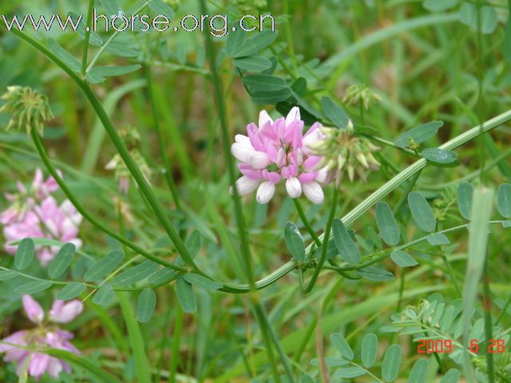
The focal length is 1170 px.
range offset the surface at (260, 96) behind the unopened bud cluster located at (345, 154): 10.0 centimeters
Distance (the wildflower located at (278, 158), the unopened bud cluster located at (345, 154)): 4.3 centimeters
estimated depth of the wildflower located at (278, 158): 35.9 centimeters
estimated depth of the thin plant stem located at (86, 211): 36.7 centimeters
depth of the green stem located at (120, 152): 35.2 centimeters
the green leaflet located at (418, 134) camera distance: 39.4 centimeters
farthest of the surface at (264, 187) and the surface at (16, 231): the surface at (16, 231)
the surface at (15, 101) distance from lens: 36.7 centimeters
